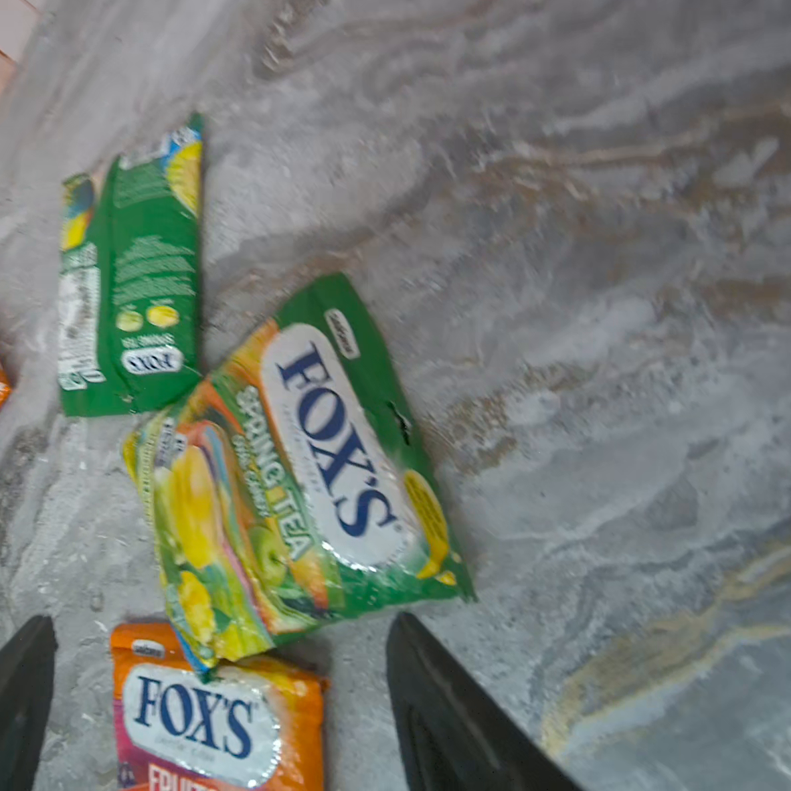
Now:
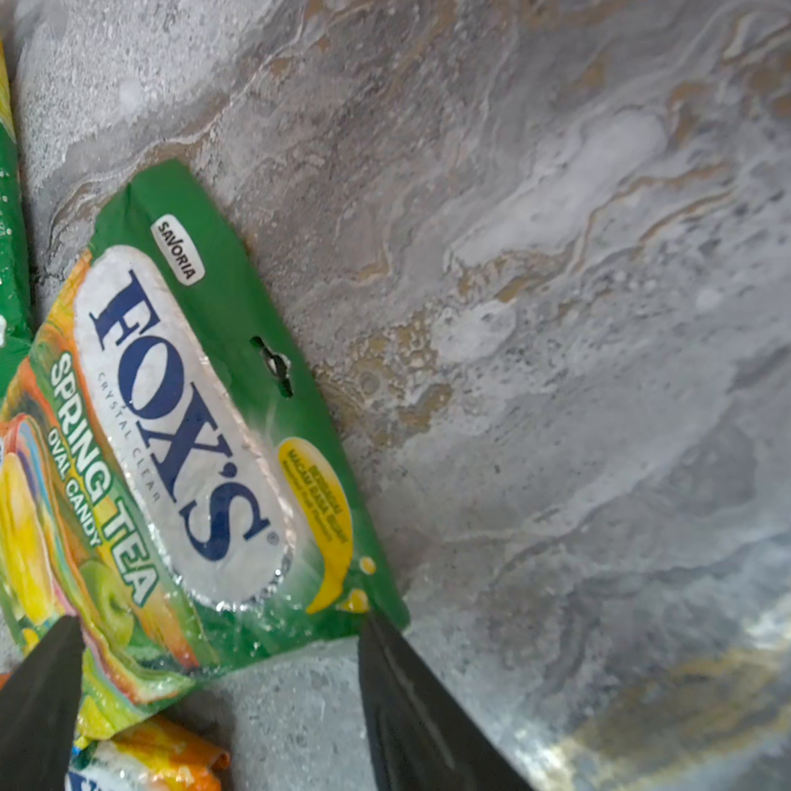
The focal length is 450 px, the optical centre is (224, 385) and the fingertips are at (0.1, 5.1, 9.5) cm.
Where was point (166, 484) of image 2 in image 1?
[326, 484]
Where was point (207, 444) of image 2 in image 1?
[358, 462]
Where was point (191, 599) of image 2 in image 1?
[334, 560]
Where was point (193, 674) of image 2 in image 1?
[317, 616]
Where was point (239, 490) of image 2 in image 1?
[377, 494]
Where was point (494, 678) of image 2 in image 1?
[532, 630]
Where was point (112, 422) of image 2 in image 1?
[289, 437]
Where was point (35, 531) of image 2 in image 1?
[211, 502]
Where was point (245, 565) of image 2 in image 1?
[377, 542]
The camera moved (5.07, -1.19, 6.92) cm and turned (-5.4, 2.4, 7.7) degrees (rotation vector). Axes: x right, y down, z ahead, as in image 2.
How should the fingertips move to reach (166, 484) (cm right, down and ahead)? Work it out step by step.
Match in image 1: (326, 484)
Lens distortion: small
Corrected for the turn = (326, 484) rotated by (5.4, -2.4, -7.7) degrees = (314, 427)
Disparity in x = 314 − 166 = 148 px
Pixels from centre = 314 − 224 = 90 px
Depth = (focal length × move right − pixels from centre × move ahead) ÷ disparity = (450 × 5.07 − 90 × 6.92) ÷ 148 = (2281.5 − 622.8) ÷ 148 = 1658.7 ÷ 148 = 11.2 cm
Right of the camera ≈ -1.4 cm
Down from the camera ≈ 2.3 cm
Offset = (right, down, depth) − fingertips = (-1.4, 2.3, 11.2) − (0.1, 5.1, 9.5) = (-1.5, -2.8, 1.7) cm
Is that point where the fingertips would close? no
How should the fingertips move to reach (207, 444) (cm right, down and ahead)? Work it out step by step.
Match in image 1: (358, 462)
Lens distortion: small
Corrected for the turn = (358, 462) rotated by (5.4, -2.4, -7.7) degrees = (343, 401)
Disparity in x = 343 − 207 = 136 px
Pixels from centre = 343 − 224 = 119 px
Depth = (focal length × move right − pixels from centre × move ahead) ÷ disparity = (450 × 5.07 − 119 × 6.92) ÷ 136 = (2281.5 − 823.48) ÷ 136 = 1458.02 ÷ 136 = 10.7 cm
Right of the camera = (x − centre x) × depth ÷ focal length = (207 − 224) × 10.7 ÷ 450 = -0.4 cm
Down from the camera = (y − centre y) × depth ÷ focal length = (444 − 385) × 10.7 ÷ 450 = 1.4 cm
Offset = (right, down, depth) − fingertips = (-0.4, 1.4, 10.7) − (0.1, 5.1, 9.5) = (-0.5, -3.7, 1.2) cm
Is that point where the fingertips would close? no
